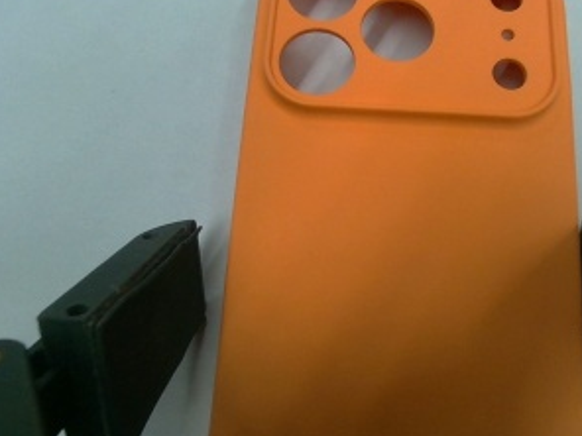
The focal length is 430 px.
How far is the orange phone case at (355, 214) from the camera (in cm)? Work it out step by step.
Physical size ≈ 6.9 cm
Endpoints: (234, 214), (577, 214)
Apparent size = 577 − 234 = 343 px
Depth = focal length × physical size ÷ apparent size = 430 × 6.9 ÷ 343 = 8.7 cm
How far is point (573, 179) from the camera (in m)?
0.10
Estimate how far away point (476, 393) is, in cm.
7.8
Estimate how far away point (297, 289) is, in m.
0.08
